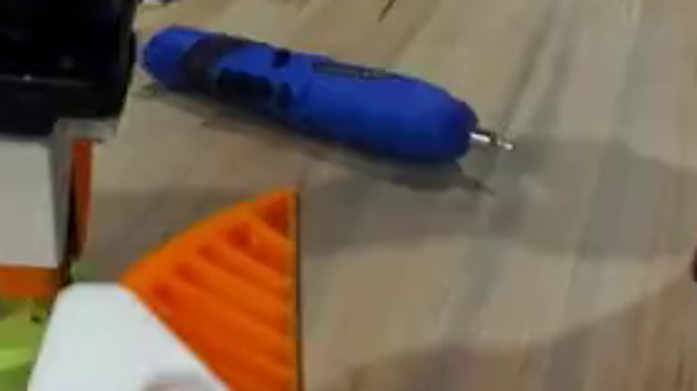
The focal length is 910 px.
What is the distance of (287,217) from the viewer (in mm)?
177

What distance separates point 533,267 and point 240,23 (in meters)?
0.306

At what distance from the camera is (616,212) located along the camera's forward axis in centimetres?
50.1

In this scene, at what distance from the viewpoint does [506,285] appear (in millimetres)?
441

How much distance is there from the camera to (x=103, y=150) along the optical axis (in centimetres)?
50.0

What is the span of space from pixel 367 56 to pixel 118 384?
1.668 feet

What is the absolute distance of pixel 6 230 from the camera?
0.999ft

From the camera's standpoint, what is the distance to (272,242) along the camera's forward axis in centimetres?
17.2

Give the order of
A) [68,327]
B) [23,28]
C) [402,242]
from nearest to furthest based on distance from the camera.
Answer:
[68,327]
[23,28]
[402,242]

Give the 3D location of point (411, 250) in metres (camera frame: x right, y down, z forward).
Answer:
(0.031, 0.027, 0.456)

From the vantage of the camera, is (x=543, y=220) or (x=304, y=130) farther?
(x=304, y=130)

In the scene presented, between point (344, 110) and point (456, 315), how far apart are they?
0.141m

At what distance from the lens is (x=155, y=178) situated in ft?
1.590

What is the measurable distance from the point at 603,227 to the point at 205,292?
1.183 feet

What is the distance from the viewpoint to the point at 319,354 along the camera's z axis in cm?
39.1

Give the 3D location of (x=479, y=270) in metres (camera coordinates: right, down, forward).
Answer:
(0.063, 0.036, 0.449)

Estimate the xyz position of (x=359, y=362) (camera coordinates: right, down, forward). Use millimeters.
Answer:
(4, 71, 389)

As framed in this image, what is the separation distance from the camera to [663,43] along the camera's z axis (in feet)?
2.254

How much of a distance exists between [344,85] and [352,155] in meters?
0.042

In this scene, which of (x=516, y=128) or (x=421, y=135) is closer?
(x=421, y=135)

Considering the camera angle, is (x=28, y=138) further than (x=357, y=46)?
No

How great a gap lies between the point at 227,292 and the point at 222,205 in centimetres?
30.8

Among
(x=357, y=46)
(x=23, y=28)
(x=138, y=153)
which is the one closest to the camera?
(x=23, y=28)
